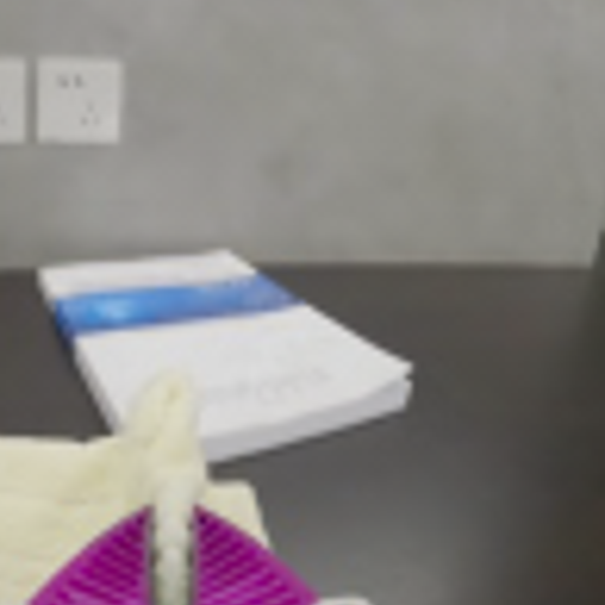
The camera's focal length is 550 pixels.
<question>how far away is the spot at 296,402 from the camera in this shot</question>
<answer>about 0.355 m</answer>
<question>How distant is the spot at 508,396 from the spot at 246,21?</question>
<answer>about 0.462 m</answer>
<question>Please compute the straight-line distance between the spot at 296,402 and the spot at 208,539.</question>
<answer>about 0.231 m</answer>
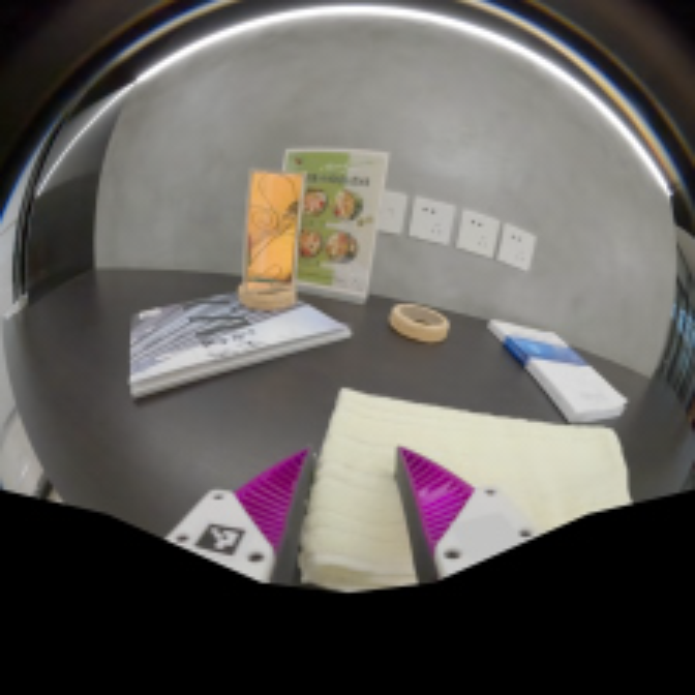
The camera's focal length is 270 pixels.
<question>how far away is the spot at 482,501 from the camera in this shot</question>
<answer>about 0.088 m</answer>
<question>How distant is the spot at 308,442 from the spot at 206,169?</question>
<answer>about 0.684 m</answer>
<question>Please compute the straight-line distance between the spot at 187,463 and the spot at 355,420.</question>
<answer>about 0.144 m</answer>
